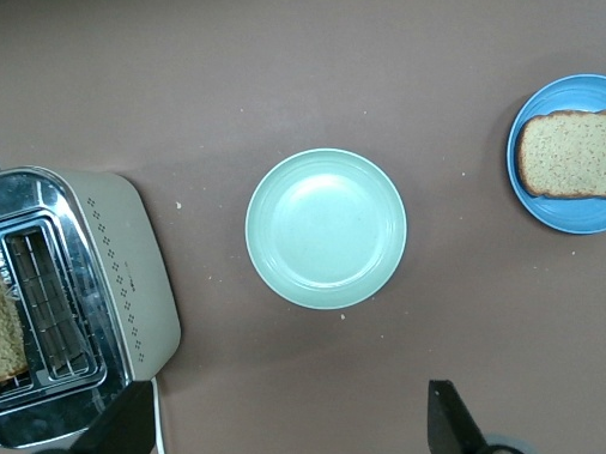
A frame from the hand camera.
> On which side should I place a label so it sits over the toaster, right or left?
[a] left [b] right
[a]
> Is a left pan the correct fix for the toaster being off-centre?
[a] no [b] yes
[b]
